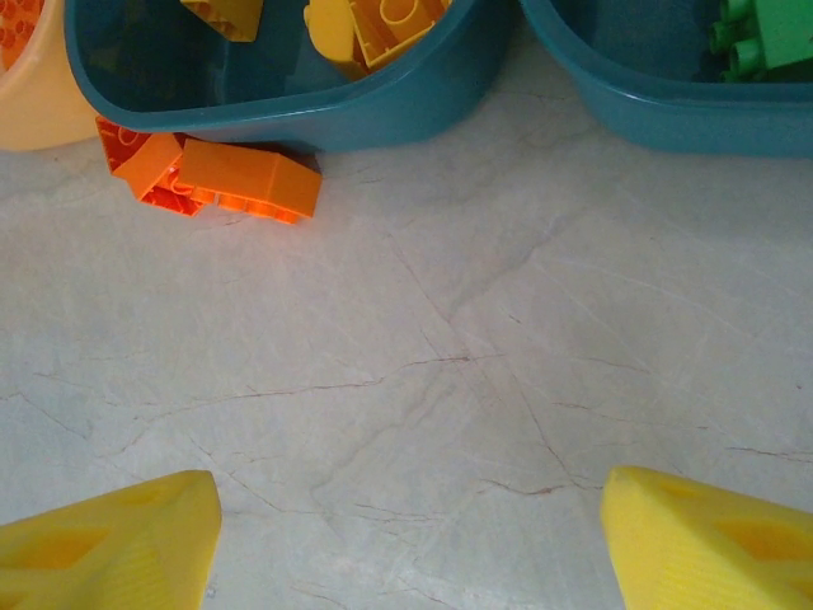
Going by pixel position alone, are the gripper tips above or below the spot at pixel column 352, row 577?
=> above
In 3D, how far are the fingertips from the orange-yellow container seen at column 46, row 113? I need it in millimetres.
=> about 237 millimetres
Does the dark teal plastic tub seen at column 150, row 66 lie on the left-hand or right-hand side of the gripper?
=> left
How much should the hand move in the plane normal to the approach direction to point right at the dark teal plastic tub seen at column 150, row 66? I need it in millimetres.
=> left: 106 millimetres / up: 71 millimetres
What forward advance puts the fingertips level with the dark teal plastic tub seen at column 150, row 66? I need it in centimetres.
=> about 16.0 centimetres
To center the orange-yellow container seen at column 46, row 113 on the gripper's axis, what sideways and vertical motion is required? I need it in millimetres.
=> left: 160 millimetres / up: 52 millimetres
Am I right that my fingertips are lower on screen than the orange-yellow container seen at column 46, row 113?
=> yes
